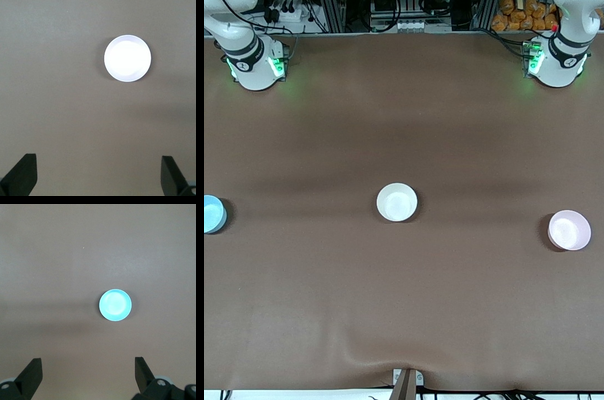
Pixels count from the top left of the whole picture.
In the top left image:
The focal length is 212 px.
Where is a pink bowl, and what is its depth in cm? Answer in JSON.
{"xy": [127, 58], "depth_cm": 58.3}
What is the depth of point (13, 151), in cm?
64.8
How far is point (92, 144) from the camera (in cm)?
63.7
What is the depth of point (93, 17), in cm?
56.9
